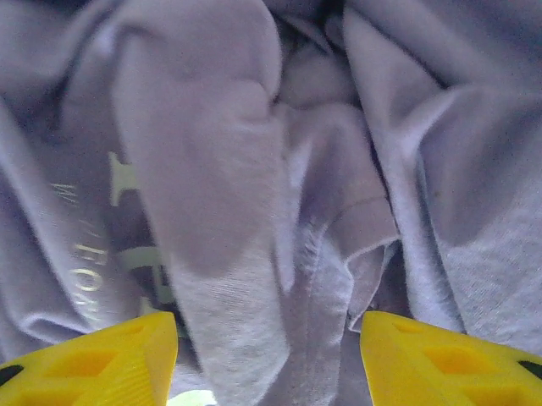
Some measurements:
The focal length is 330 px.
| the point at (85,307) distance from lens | 106 mm |
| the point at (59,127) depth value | 131 mm |
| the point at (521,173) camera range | 104 mm |
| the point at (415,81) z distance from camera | 131 mm |
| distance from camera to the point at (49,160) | 124 mm |
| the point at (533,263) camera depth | 103 mm |
